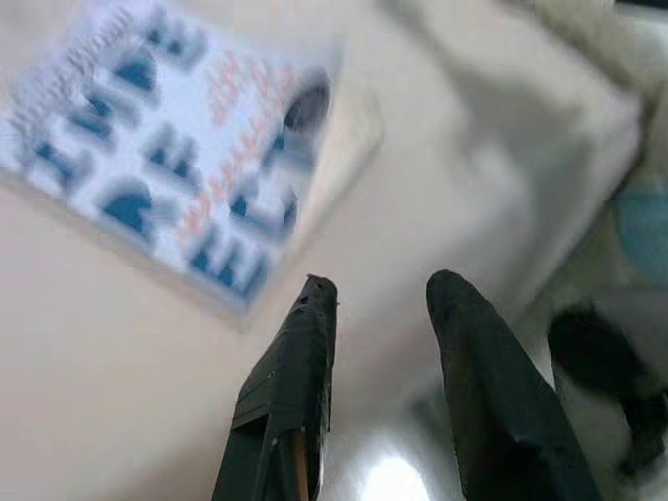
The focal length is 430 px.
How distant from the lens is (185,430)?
0.610ft

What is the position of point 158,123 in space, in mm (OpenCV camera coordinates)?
(-104, -74, 239)

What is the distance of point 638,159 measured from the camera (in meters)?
0.34

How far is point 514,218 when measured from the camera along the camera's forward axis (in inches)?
10.62

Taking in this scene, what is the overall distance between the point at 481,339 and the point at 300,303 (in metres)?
0.04

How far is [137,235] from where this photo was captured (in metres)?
0.21

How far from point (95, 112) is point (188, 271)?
0.12m

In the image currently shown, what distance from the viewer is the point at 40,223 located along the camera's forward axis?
0.714ft

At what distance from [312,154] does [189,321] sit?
10.7cm

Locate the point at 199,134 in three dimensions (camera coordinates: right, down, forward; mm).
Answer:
(-79, -67, 235)

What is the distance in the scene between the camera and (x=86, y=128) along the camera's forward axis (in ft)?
0.78

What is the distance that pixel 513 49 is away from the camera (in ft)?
1.08

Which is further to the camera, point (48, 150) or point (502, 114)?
point (502, 114)

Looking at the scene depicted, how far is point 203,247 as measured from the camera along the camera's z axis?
0.687 feet

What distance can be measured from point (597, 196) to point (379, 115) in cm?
19.9

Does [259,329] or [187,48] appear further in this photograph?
[187,48]

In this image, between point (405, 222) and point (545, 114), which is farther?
point (545, 114)
